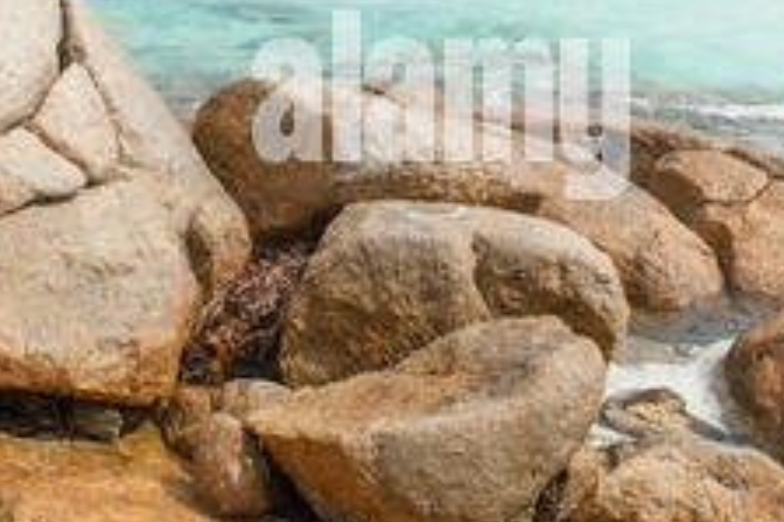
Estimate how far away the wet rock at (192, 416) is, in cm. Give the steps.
Opposite edges: (211, 386), (170, 449)
Real size ≈ 34.4 cm
Size in the image = √((211 − 170)² + (449 − 386)²) = 75 px
Focal length ≈ 950 px
Depth = focal length × real size / size in the image = 950 × 34.4 / 75 = 435.7 cm
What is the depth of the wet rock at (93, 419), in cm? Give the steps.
Opposite edges: (67, 415), (124, 427)
Real size ≈ 25.2 cm
Size in the image = √((124 − 67)² + (427 − 415)²) = 58 px
Depth = focal length × real size / size in the image = 950 × 25.2 / 58 = 412.8 cm
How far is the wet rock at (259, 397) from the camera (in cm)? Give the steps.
Opposite edges: (219, 395), (289, 394)
Real size ≈ 30.7 cm
Size in the image = √((289 − 219)² + (395 − 394)²) = 70 px
Depth = focal length × real size / size in the image = 950 × 30.7 / 70 = 416.6 cm
